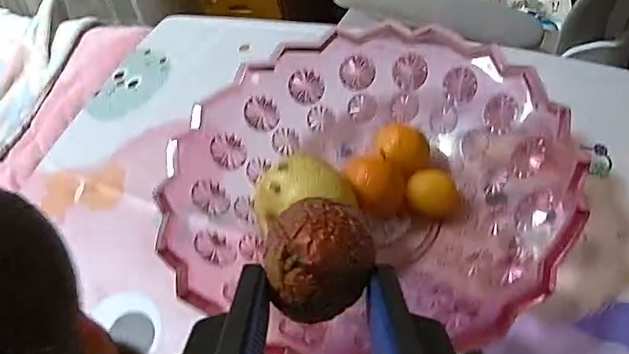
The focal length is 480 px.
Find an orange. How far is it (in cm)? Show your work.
Position in the image: (377, 184)
Opposite edges: (363, 156), (395, 214)
Size in pixels = √((395 − 363)² + (214 − 156)²) = 66 px
Actual size ≈ 4.6 cm
Depth = focal length × actual size / size in pixels = 480 × 4.6 / 66 = 33.5 cm
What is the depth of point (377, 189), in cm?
31.4
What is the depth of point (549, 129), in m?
0.29
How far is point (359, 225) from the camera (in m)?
0.12
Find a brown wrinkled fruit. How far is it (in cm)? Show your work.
Position in the image: (321, 248)
Opposite edges: (304, 199), (335, 316)
Size in pixels = √((335 − 304)² + (316 − 199)²) = 121 px
Actual size ≈ 3.1 cm
Depth = focal length × actual size / size in pixels = 480 × 3.1 / 121 = 12.3 cm
